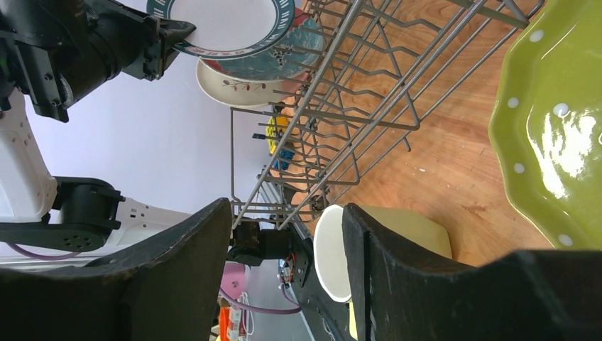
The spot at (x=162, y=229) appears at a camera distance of 48.2 cm.
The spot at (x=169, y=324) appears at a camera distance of 7.9 cm.
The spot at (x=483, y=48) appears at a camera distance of 27.3 cm.
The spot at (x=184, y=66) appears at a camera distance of 73.3 cm.
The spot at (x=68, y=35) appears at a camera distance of 25.4 cm.
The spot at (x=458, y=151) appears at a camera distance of 29.0 cm.
